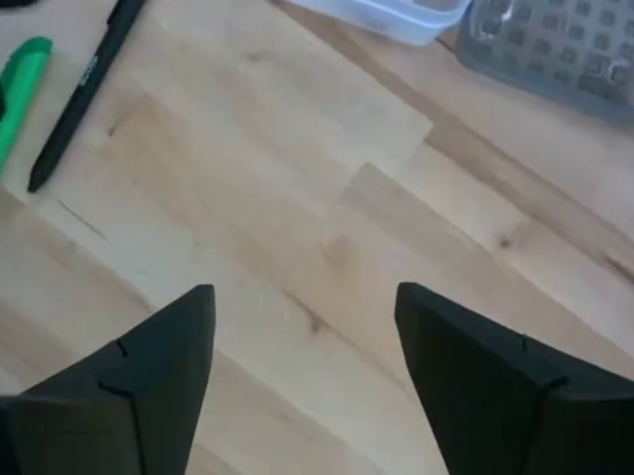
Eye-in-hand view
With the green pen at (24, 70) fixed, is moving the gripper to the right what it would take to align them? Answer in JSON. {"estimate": false}
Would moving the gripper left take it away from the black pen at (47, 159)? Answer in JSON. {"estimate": false}
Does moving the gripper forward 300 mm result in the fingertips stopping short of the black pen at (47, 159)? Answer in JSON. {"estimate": false}
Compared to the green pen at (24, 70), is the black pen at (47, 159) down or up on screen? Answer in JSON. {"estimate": "down"}
